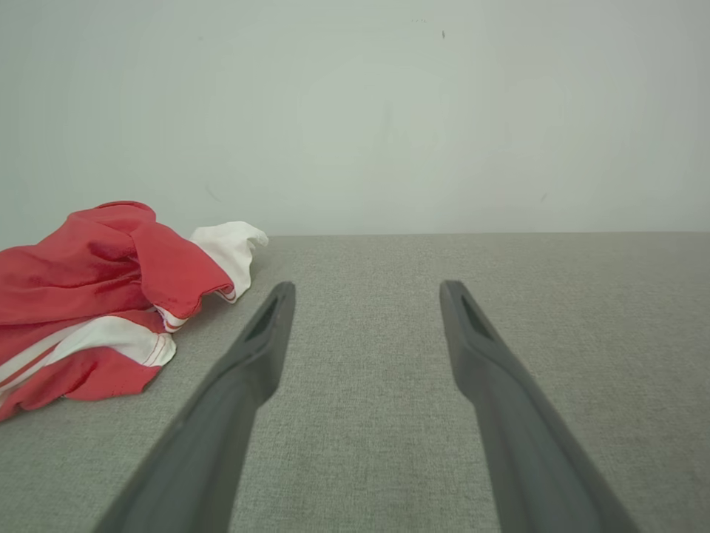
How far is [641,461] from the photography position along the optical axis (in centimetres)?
18.3

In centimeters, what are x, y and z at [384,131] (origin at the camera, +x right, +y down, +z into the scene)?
(5.0, -22.1, 59.5)

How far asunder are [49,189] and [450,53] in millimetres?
771

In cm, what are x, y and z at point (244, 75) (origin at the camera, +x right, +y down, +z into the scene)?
(-17.6, -30.3, 58.1)

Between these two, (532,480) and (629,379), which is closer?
(532,480)

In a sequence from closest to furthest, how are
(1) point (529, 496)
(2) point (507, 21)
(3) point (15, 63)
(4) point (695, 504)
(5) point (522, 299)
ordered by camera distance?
(1) point (529, 496) → (4) point (695, 504) → (5) point (522, 299) → (2) point (507, 21) → (3) point (15, 63)

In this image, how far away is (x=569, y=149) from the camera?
579 mm

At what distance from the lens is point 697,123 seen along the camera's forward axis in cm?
54.2

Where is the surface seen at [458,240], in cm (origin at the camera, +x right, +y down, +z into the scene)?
(13.0, -3.3, 44.7)

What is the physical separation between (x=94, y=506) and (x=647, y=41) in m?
0.805

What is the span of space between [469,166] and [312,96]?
0.281 meters

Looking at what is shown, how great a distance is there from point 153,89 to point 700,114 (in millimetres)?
882

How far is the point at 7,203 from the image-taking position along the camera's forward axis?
0.715m

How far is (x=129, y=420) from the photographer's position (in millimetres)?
239

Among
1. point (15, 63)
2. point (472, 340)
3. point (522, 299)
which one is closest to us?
point (472, 340)

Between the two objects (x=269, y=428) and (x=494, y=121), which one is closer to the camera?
(x=269, y=428)

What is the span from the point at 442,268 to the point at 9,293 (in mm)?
370

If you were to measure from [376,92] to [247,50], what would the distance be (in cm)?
20.9

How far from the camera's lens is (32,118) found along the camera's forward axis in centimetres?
63.9

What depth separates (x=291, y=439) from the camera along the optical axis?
21.6 centimetres

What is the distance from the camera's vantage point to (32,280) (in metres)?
0.277

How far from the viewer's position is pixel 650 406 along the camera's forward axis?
0.687ft

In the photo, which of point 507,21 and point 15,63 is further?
point 15,63
